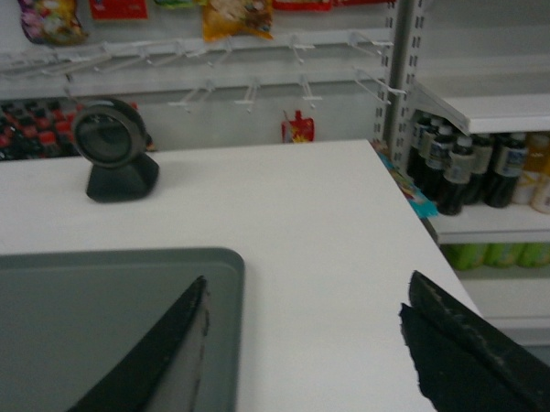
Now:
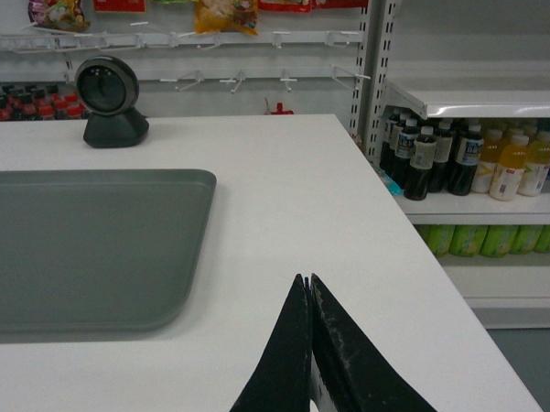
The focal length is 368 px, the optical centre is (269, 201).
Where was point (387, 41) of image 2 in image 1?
[417, 38]
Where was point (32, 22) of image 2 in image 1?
[26, 35]
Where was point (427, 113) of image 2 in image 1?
[469, 129]
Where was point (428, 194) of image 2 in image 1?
[464, 207]
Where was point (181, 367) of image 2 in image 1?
out of view
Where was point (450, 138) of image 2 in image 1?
[490, 147]
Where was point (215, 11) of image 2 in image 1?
[225, 14]
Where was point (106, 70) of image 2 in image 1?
[107, 117]
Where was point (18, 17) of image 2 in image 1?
[11, 31]
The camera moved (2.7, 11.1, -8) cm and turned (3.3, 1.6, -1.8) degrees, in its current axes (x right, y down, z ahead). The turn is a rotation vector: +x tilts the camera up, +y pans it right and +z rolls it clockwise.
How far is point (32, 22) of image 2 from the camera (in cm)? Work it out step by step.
In image 1: (26, 35)
Lens distortion: small
Corrected for the turn = (26, 35) rotated by (-3.3, -1.6, 1.8) degrees = (22, 50)
Shift in y = 50 - 22 = 28 px
Pixels from centre = 50 - 201 = -151 px
Depth = (focal length * move down - pixels from centre * move ahead) / shift = (368 * 11.1 - (-151) * (-8)) / 28 = (4084.8 - 1208) / 28 = 2876.8 / 28 = 102.7 cm
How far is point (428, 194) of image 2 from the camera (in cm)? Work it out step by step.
In image 1: (464, 207)
Lens distortion: small
Corrected for the turn = (464, 207) rotated by (-3.3, -1.6, 1.8) degrees = (451, 234)
Shift in y = 234 - 194 = 40 px
Pixels from centre = 234 - 201 = 33 px
Depth = (focal length * move down - pixels from centre * move ahead) / shift = (368 * 11.1 - 33 * (-8)) / 40 = (4084.8 - (-264)) / 40 = 4348.8 / 40 = 108.7 cm
